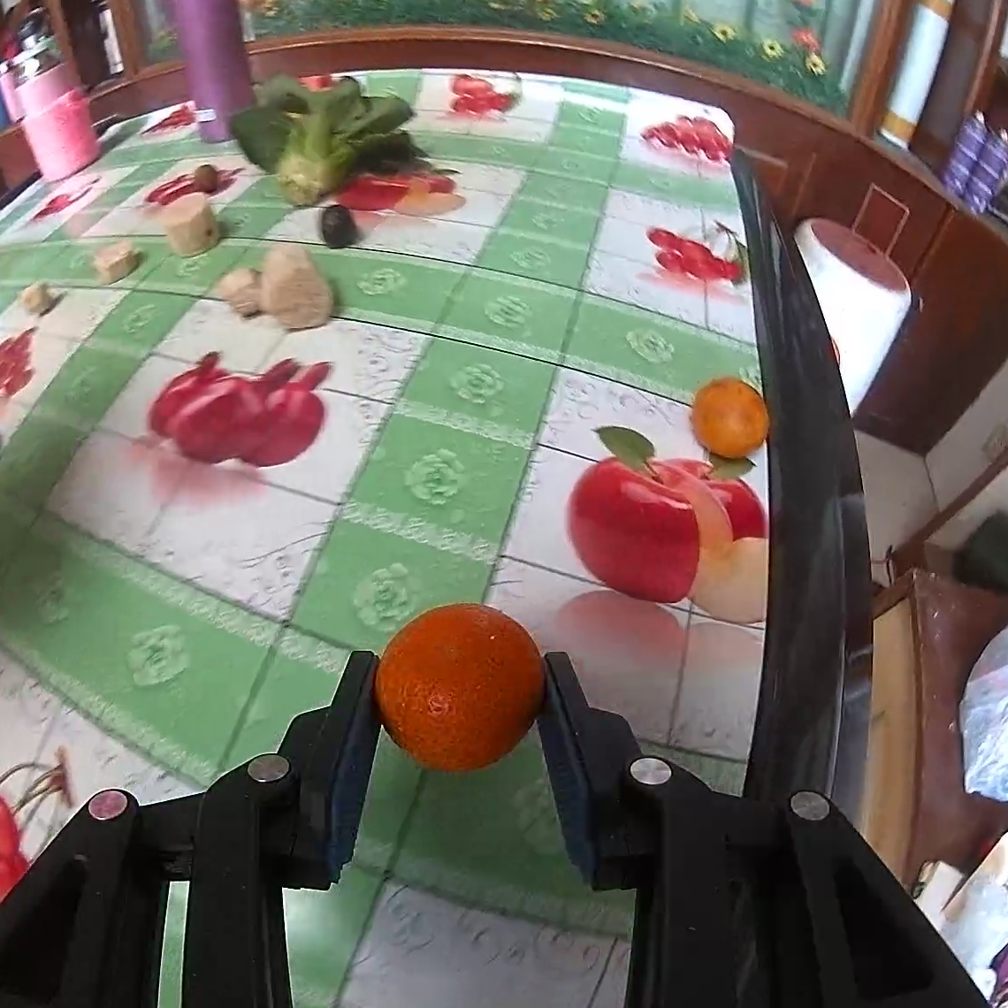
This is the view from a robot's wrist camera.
Q: Measure the width of the orange located at <459, 684> from the image.
A: roughly 3.3 centimeters
Q: What's the distance to the orange located at <459, 684> from the camera position?
A: roughly 9.8 centimeters
Q: How far back from the lens is the small dark fruit located at <336, 221>?
A: roughly 25.9 centimeters
